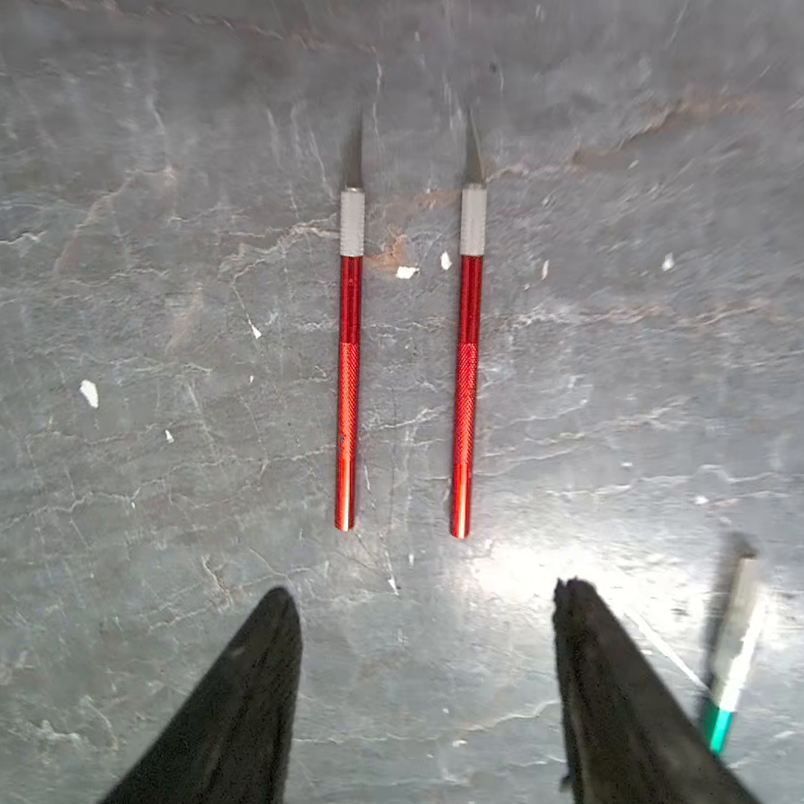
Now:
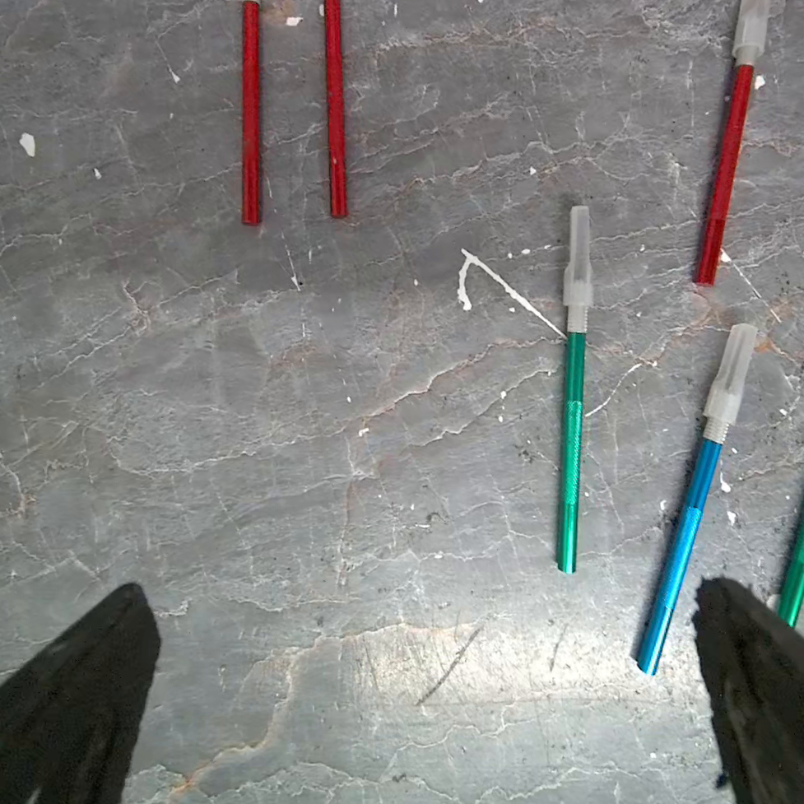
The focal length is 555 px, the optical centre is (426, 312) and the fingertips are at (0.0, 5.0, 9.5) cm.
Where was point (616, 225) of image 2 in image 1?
[801, 578]
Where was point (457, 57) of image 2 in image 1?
[622, 343]
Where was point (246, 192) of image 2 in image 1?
[338, 487]
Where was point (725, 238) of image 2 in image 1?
out of view
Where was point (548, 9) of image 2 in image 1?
[765, 288]
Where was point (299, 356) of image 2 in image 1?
[394, 661]
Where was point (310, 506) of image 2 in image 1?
[398, 798]
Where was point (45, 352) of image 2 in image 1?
[126, 614]
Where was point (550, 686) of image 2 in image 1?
out of view
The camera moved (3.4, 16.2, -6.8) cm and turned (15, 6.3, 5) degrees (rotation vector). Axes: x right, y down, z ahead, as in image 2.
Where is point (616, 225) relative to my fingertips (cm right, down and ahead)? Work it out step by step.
In image 1: (801, 578)
Lens distortion: small
Without the rotation = (801, 578) rotated by (-15, -6.3, -5) degrees = (800, 720)
Parallax in y = 720 − 225 = 495 px
Pixels from centre = 720 − 312 = 408 px
Depth = (focal length × move down − pixels from centre × move ahead) / parallax = (555 × 16.2 − 408 × (-6.8)) / 495 = (8991 − (-2774.4)) / 495 = 11765.4 / 495 = 23.8 cm
Right of the camera ≈ 8.1 cm
Down from the camera ≈ -3.5 cm
Offset = (right, down, depth) − fingertips = (8.1, -3.5, 23.8) − (0.0, 5.0, 9.5) = (8.1, -8.5, 14.3) cm
Is that point where the fingertips would close? no
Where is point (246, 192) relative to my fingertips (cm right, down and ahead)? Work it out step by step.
In image 1: (338, 487)
Lens distortion: small
Without the rotation = (338, 487) rotated by (-15, -6.3, -5) degrees = (283, 684)
Parallax in y = 684 − 192 = 492 px
Pixels from centre = 684 − 312 = 372 px
Depth = (focal length × move down − pixels from centre × move ahead) / parallax = (555 × 16.2 − 372 × (-6.8)) / 492 = (8991 − (-2529.6)) / 492 = 11520.6 / 492 = 23.4 cm
Right of the camera ≈ -7.6 cm
Down from the camera ≈ -4.7 cm
Offset = (right, down, depth) − fingertips = (-7.6, -4.7, 23.4) − (0.0, 5.0, 9.5) = (-7.6, -9.7, 13.9) cm
Is that point where the fingertips would close? no
